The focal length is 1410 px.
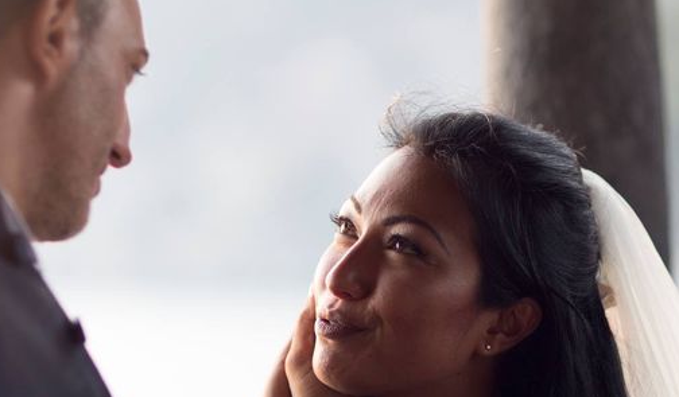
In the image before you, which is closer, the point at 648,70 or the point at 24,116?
the point at 24,116

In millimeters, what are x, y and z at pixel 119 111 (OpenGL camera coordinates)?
(-249, 99, -1608)

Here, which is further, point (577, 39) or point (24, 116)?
point (577, 39)

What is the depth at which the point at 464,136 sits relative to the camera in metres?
2.29

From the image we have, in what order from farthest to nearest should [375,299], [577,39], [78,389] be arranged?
[577,39], [375,299], [78,389]

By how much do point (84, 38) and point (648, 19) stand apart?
144cm

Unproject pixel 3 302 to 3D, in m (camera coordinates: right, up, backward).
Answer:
(-0.32, -0.10, -1.36)

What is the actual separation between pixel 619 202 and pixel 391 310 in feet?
1.57

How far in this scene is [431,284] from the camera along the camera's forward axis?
7.18 feet

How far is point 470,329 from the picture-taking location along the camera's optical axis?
2.24m

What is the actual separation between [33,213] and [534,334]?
1.06 meters

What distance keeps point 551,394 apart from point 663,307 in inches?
9.9

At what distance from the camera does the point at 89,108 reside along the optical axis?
1550 mm

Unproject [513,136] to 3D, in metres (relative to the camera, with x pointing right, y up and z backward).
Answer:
(0.28, 0.10, -2.30)

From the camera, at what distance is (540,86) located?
2.61 m

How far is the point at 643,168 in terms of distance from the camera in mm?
2603

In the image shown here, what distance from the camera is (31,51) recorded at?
148 cm

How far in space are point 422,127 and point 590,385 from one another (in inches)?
20.1

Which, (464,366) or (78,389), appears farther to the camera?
(464,366)

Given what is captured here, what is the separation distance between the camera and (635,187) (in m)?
2.59

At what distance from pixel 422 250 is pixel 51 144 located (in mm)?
822

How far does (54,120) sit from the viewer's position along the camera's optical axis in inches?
59.7

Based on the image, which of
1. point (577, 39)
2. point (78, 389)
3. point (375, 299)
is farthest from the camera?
point (577, 39)
